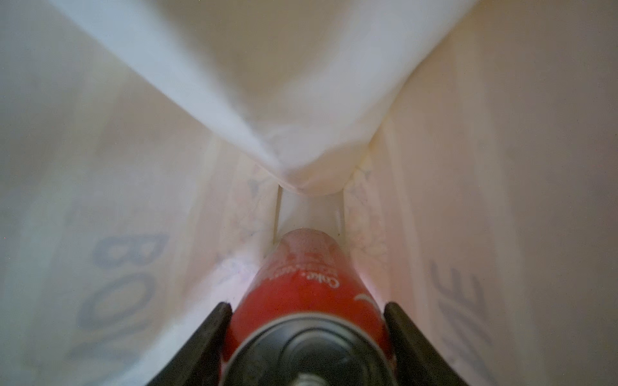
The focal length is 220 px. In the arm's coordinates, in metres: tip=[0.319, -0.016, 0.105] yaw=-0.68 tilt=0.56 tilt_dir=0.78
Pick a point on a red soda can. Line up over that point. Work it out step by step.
Red soda can: pixel (301, 280)
Spot straight below the gripper: (306, 317)
Offset right in the picture: about -0.003 m
Offset up in the picture: about 0.022 m
Picture right, in the arm's axes = (cos(yaw), sin(yaw)) = (cos(-0.68), sin(-0.68)) = (0.778, -0.629)
Picture up, in the arm's axes = (-sin(yaw), cos(yaw)) = (0.629, 0.778)
Move = offset right * picture right + offset up * picture up = -0.003 * (0.778, -0.629) + 0.022 * (0.629, 0.778) = (0.012, 0.019) m
Goal = tip + move = (0.319, -0.016) + (0.012, 0.019) = (0.331, 0.003) m
Length of the move = sqrt(0.012^2 + 0.019^2) = 0.022 m
Lined up to begin with (within 0.02 m)? 0.022 >= 0.02, so no
